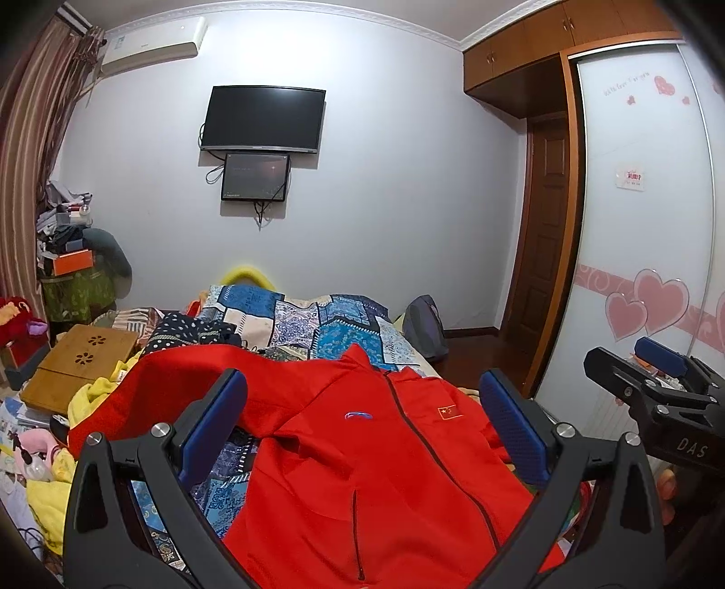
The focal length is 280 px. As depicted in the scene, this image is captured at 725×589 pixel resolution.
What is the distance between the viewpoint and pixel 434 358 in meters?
1.701

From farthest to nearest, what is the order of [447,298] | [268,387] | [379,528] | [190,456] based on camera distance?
[447,298]
[268,387]
[379,528]
[190,456]

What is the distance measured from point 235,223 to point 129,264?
0.774 m

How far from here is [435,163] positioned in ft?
5.593

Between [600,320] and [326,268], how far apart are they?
152.4cm

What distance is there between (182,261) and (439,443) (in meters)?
1.639

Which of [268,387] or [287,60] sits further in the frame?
[287,60]

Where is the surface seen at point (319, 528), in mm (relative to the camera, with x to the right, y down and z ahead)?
(-48, 257, 217)

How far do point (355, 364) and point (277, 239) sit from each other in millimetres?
1162

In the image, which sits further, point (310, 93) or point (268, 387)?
point (310, 93)

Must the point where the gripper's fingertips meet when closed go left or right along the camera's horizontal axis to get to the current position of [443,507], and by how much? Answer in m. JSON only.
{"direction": "right", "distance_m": 0.097}

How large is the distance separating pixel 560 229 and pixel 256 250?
6.684 ft

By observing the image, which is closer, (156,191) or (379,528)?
(379,528)

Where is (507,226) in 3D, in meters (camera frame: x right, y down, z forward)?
(1.194, -0.551, 2.037)

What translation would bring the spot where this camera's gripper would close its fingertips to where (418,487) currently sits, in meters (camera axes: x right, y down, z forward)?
(0.072, 0.221, 0.164)

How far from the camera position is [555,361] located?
1.082 meters

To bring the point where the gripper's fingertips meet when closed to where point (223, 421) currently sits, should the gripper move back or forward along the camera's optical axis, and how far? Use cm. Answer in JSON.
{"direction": "back", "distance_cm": 4.5}

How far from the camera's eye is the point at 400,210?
1.737 metres

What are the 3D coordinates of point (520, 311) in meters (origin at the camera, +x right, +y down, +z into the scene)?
(1.269, 0.152, 1.983)

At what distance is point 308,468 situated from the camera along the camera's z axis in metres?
0.314

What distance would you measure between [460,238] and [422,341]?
31.98 inches

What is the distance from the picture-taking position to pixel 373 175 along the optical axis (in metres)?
1.614

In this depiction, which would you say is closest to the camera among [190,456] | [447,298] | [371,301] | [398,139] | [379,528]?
[190,456]

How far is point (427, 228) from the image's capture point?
1827mm

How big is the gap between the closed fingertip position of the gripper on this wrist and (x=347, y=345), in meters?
0.699

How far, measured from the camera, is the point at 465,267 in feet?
6.616

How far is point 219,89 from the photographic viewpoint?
111.4cm
